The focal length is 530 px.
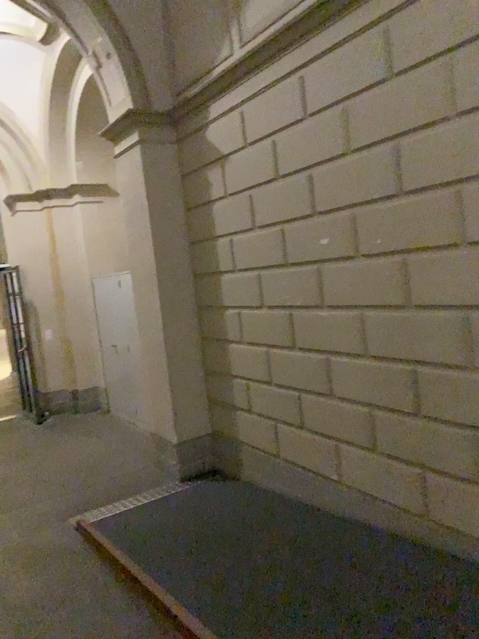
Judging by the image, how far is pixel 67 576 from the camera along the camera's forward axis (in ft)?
10.7

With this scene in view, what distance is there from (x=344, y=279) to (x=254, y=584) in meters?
1.68

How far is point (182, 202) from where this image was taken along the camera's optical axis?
4.55m

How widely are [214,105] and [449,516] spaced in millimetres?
3167

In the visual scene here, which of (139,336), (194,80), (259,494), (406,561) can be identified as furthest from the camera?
(139,336)

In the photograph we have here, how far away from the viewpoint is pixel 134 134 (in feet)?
14.2

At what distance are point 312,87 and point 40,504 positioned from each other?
3739 mm

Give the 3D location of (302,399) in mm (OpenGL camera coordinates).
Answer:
(425, -581, -3545)

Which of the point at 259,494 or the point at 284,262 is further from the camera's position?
the point at 259,494

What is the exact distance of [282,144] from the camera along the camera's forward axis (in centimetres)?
337

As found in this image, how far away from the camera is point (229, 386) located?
4391 mm

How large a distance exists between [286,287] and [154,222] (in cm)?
158

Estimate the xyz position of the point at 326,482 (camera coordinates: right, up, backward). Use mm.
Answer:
(573, -1097, -3434)

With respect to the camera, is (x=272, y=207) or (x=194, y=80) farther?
(x=194, y=80)

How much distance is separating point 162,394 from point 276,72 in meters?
2.84

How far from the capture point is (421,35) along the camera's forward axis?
240cm

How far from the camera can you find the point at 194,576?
2840 mm

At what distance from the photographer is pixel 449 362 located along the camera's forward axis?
99.3 inches

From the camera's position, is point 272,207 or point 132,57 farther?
point 132,57

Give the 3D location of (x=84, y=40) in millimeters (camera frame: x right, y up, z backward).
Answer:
(-1248, 2214, -4305)

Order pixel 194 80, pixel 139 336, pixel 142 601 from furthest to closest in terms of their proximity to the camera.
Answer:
pixel 139 336, pixel 194 80, pixel 142 601

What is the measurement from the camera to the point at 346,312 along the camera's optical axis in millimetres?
3068

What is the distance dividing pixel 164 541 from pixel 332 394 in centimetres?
141
